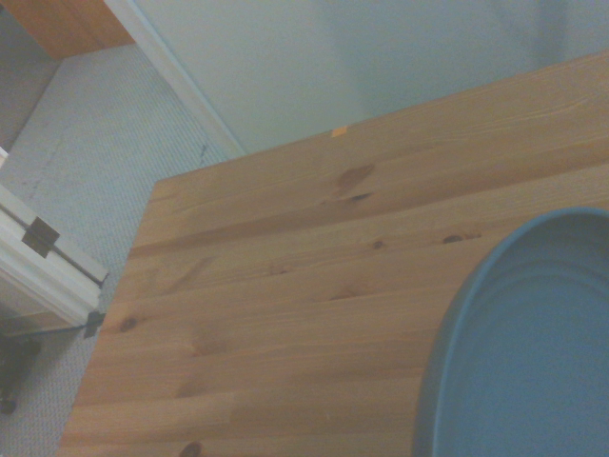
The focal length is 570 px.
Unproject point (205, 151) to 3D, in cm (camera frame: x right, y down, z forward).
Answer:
(-39.5, -34.7, 235.8)

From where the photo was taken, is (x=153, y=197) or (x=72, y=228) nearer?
(x=153, y=197)

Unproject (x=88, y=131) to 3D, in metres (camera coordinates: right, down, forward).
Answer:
(-1.074, -0.527, 2.918)

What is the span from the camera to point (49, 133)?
3091 millimetres

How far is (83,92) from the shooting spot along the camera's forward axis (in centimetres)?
324.5

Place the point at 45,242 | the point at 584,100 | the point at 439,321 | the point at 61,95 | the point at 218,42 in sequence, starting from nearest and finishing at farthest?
the point at 439,321, the point at 584,100, the point at 218,42, the point at 45,242, the point at 61,95

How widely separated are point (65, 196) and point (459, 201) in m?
2.37

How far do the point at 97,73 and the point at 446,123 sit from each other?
3071mm

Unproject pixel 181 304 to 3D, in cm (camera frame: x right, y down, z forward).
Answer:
(-14.5, 8.2, 69.3)

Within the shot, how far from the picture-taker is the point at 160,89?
9.367ft

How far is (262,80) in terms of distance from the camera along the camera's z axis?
1.09m

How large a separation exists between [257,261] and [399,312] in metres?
0.20

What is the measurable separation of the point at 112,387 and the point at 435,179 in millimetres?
431

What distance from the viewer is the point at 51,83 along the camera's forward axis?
355.4 cm

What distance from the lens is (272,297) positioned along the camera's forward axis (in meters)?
0.63

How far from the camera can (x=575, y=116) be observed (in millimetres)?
593

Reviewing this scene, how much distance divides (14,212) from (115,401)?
1.33 metres

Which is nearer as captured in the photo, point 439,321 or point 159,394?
point 439,321

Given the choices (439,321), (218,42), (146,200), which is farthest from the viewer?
(146,200)

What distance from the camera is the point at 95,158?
8.919ft

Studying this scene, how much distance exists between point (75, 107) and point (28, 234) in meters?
1.59

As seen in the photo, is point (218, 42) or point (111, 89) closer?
point (218, 42)

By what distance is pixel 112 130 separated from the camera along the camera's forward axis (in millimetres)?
2809
